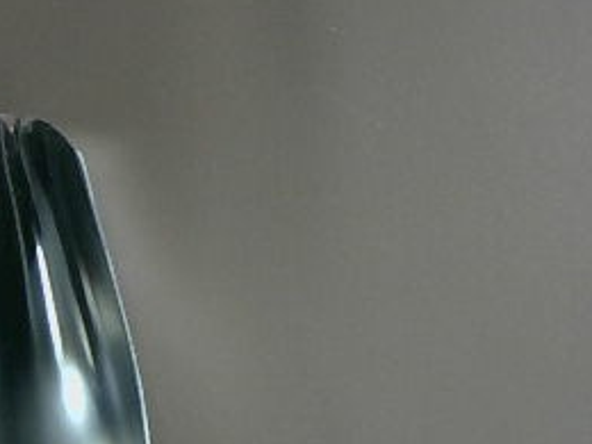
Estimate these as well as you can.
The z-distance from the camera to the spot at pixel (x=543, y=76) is 324 mm.
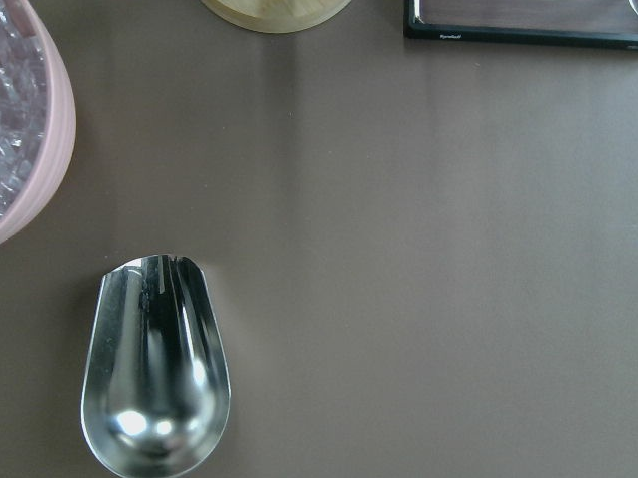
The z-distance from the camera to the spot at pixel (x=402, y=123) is 348 mm.
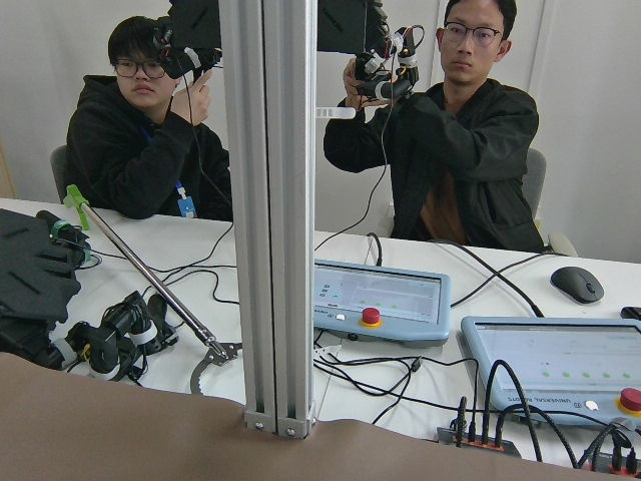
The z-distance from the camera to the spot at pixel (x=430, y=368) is 715 mm.
